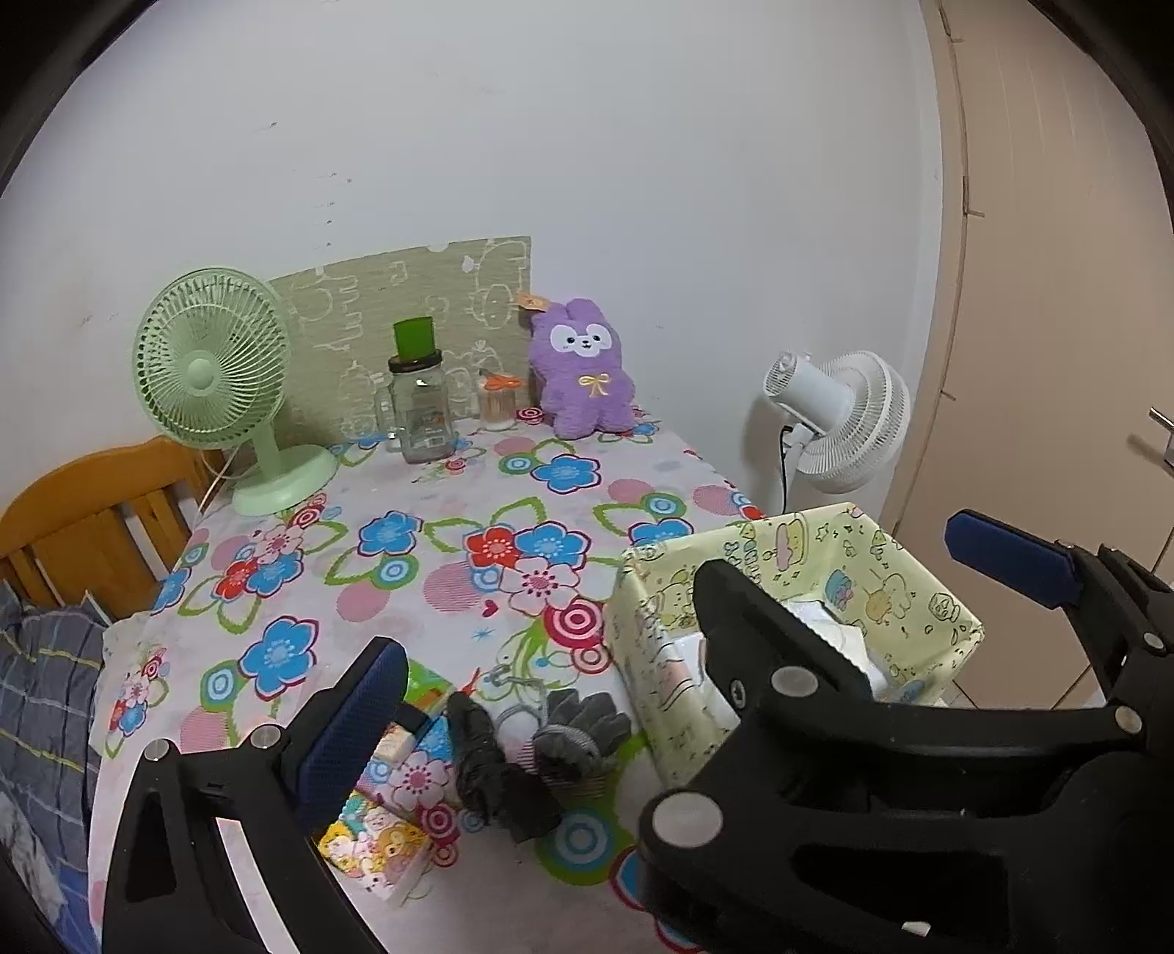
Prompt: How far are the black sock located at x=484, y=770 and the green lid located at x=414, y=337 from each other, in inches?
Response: 19.0 inches

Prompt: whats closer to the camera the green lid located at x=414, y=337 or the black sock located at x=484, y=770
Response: The black sock

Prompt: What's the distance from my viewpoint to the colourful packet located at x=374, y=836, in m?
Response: 0.175 meters

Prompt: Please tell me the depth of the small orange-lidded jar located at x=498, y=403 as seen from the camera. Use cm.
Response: 62.4 centimeters

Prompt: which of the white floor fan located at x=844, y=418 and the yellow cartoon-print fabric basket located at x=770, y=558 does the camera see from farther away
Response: The white floor fan

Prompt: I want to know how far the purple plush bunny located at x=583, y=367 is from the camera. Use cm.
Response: 59.6 centimeters

